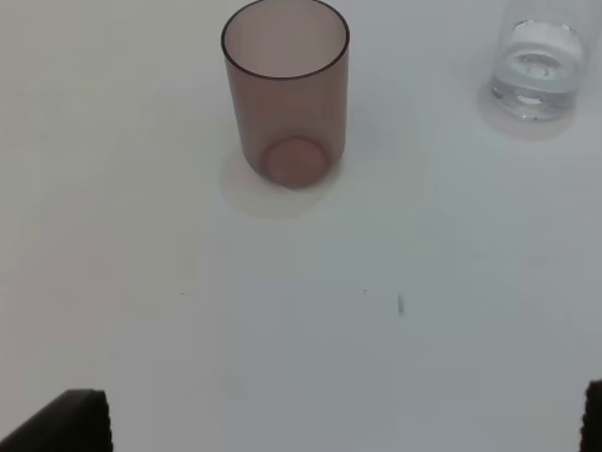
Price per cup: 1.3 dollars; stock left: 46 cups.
> What's the camera's distance to the pinkish-brown cup at pixel (x=286, y=91)?
408 millimetres or so.
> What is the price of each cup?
1.3 dollars
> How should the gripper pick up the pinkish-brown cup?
Grip it gently around the sides so it isn't squeezed too hard or knocked over.
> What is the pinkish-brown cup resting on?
It is on a smooth, pale surface.
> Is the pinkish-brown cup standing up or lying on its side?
It is standing upright.
> From the camera, how far is pixel (x=150, y=106)?
Estimated at 525 millimetres.
